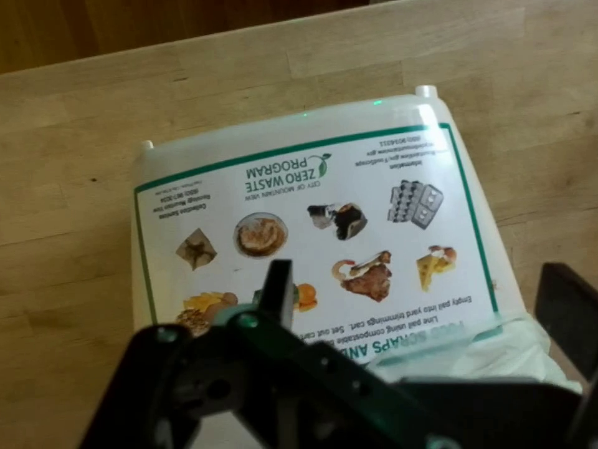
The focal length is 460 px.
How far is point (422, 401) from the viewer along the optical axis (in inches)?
3.42

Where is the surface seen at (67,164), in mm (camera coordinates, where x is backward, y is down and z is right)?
(-409, -52, -199)

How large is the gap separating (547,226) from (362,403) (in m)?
0.407

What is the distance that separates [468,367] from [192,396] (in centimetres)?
17.7

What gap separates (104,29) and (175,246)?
1.139 metres

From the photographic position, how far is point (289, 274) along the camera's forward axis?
0.145m

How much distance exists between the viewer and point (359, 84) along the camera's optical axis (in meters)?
0.381

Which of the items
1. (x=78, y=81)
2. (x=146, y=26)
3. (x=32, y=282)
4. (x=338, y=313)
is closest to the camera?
(x=338, y=313)

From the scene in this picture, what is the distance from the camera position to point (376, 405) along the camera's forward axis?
3.08 inches

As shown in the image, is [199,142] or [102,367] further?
[102,367]

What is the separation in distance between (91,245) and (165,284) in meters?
0.205

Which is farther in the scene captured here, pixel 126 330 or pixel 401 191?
pixel 126 330

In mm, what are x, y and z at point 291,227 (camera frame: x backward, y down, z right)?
(-246, 2, -4)

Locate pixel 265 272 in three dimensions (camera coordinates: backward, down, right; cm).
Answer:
(-24.7, 2.6, -1.8)

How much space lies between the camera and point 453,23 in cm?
36.5

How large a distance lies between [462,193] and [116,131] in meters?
0.292

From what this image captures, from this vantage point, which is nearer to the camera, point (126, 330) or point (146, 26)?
point (126, 330)

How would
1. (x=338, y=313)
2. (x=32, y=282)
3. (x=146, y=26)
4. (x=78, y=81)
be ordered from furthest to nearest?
(x=146, y=26)
(x=32, y=282)
(x=78, y=81)
(x=338, y=313)

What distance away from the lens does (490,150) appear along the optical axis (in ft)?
1.301

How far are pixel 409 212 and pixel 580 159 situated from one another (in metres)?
0.251

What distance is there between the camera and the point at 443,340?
9.43 inches

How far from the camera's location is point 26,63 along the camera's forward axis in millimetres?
1225

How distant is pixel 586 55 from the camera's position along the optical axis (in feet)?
1.212
